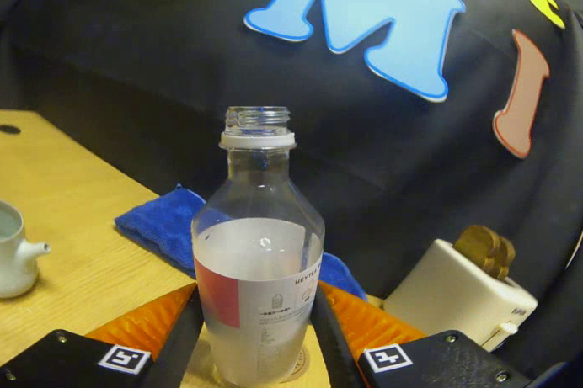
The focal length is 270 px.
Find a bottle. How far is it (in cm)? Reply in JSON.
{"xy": [259, 225], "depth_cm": 9.5}
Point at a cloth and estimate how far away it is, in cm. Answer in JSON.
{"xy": [154, 223], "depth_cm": 32.4}
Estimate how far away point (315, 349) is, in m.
0.229
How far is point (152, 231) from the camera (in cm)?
30.5
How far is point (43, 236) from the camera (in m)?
0.223
